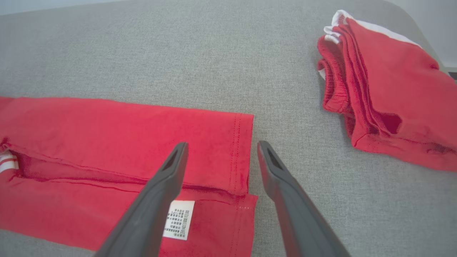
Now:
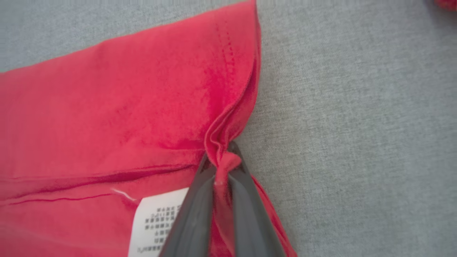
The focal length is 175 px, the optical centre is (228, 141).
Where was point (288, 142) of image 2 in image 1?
[254, 188]
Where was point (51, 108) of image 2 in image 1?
[121, 131]
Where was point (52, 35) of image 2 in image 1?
[131, 85]
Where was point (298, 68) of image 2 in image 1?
hidden
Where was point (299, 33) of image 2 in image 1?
[273, 131]
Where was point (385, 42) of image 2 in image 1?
[316, 148]
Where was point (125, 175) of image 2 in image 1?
hidden
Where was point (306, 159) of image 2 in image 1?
[262, 200]
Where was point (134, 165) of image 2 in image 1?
hidden
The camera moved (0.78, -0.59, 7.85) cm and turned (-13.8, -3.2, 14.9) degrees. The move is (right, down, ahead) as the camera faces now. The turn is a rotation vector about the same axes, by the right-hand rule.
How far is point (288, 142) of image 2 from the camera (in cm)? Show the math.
Match in image 1: (254, 188)
Lens distortion: small
Corrected for the turn = (254, 188) rotated by (13.8, 3.2, -14.9) degrees = (269, 136)
Parallax in x = 269 - 288 = -19 px
Pixels from centre = 269 - 228 = 41 px
Depth = (focal length * move right - pixels from centre * move ahead) / parallax = (175 * 0.78 - 41 * 7.85) / (-19) = (136.5 - 321.85) / (-19) = -185.35 / (-19) = 9.8 cm
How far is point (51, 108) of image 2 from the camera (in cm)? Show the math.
Match in image 1: (121, 131)
Lens distortion: too large to triangulate
Depth ≈ 11.3 cm
